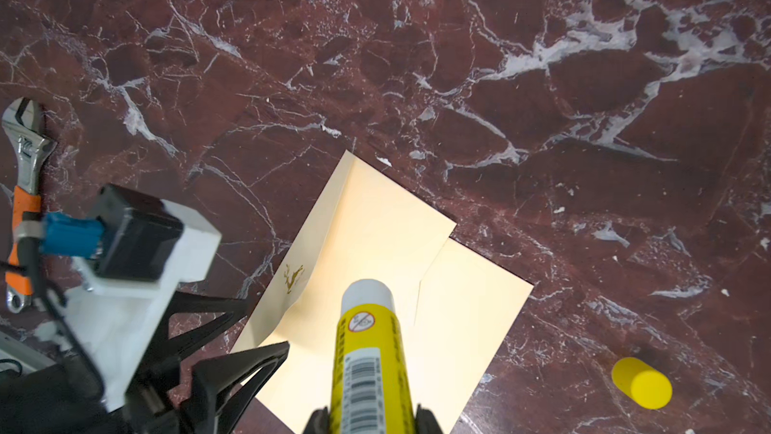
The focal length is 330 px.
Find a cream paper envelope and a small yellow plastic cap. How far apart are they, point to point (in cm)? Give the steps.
Cream paper envelope: pixel (365, 237), depth ≈ 27.9 cm
Small yellow plastic cap: pixel (642, 382), depth ≈ 22.4 cm
Offset across the image ≈ 21.4 cm
Depth offset = 27.9 - 22.4 = 5.5 cm
Distance = sqrt(offset across the image^2 + depth offset^2) = sqrt(21.4^2 + 5.5^2) = 22.1 cm
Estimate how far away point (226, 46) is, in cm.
29.8
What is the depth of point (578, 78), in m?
0.248
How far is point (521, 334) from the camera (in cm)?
26.0
